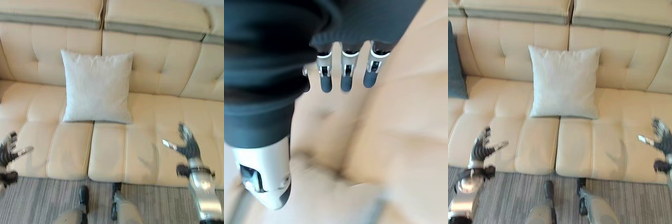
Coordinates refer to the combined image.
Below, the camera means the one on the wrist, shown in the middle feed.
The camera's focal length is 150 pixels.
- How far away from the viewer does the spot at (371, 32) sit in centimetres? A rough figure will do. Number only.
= 7
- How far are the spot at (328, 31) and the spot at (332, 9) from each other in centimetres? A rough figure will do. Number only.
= 1
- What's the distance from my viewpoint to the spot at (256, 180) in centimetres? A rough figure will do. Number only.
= 9
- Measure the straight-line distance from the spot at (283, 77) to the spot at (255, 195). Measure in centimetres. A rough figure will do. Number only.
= 9
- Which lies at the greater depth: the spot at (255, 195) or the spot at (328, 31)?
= spot at (255, 195)
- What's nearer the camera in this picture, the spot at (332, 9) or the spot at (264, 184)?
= spot at (332, 9)
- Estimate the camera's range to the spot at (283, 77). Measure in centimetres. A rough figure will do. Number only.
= 6
